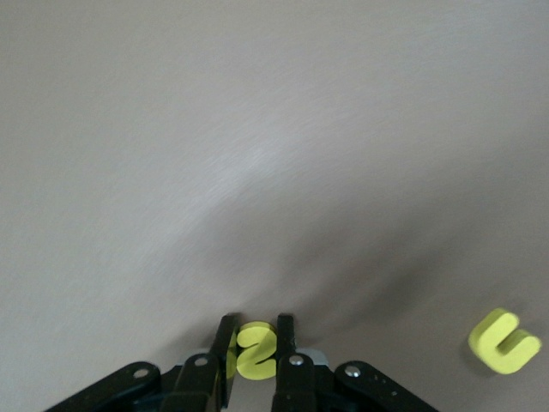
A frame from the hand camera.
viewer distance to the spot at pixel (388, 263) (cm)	15.6
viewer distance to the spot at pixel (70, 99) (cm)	15.9
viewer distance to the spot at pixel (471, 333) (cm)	15.6
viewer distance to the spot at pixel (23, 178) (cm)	16.0
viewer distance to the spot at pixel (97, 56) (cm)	15.8
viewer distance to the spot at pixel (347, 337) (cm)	15.7
